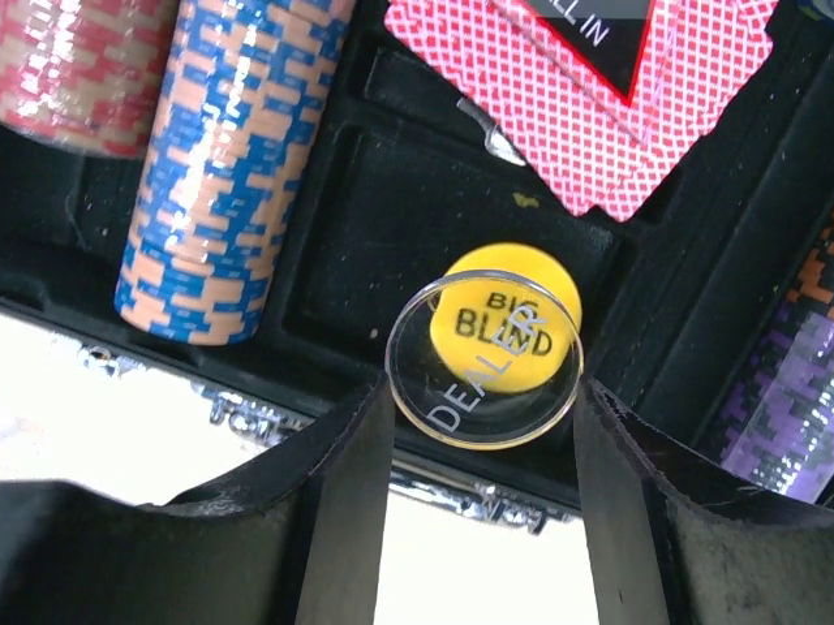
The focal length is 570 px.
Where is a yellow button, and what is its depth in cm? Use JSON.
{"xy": [501, 324], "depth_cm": 15.4}
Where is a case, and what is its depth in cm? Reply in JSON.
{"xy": [412, 198], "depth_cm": 18.0}
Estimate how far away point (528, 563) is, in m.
0.235
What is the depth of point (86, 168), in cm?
17.4
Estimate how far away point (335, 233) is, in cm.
18.2
